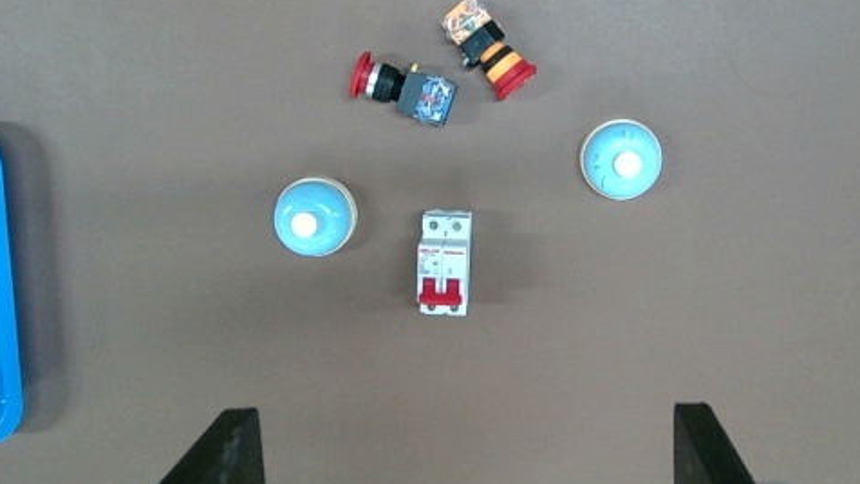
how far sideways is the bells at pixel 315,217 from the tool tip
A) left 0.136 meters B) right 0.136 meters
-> A)
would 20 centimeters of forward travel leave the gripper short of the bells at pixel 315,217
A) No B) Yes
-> B)
